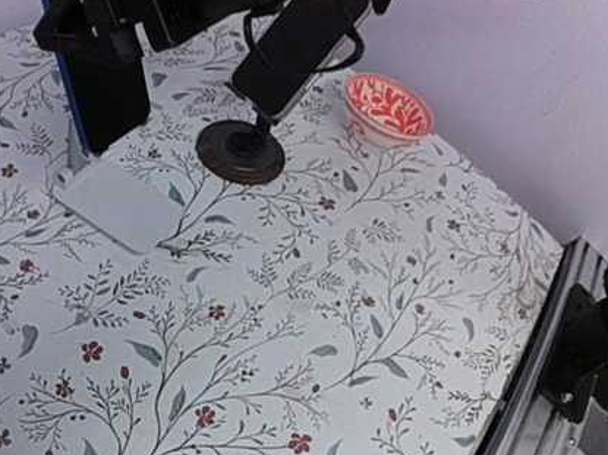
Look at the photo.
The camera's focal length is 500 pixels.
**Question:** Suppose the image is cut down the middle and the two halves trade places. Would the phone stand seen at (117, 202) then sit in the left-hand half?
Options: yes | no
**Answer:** no

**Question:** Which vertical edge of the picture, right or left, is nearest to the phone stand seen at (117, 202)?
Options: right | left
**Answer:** left

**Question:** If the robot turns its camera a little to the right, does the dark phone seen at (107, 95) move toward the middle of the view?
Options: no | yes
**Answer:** no

